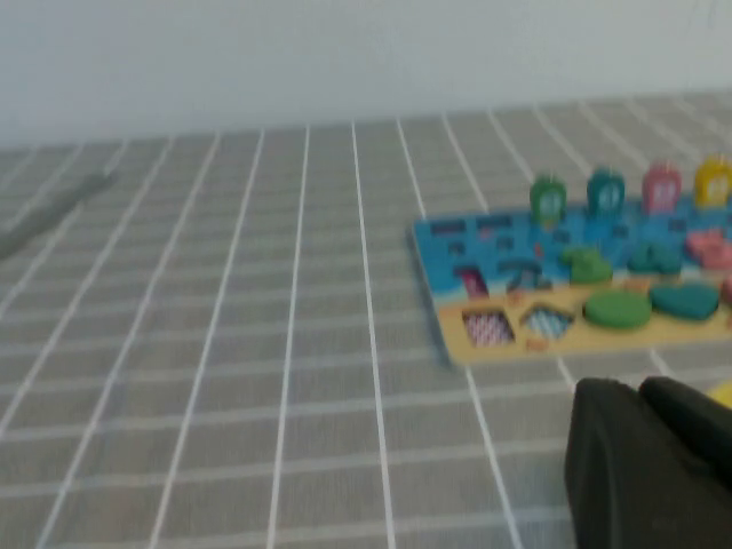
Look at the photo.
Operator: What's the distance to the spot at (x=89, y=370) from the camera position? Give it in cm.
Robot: 39.5
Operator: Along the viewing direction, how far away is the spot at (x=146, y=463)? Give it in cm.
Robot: 32.6
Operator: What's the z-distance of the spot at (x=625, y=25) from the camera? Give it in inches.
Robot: 28.1
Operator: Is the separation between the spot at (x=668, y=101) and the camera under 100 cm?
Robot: yes
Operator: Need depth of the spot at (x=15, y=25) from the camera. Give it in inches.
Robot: 27.2
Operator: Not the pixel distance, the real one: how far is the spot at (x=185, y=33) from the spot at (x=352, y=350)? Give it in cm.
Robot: 45.6
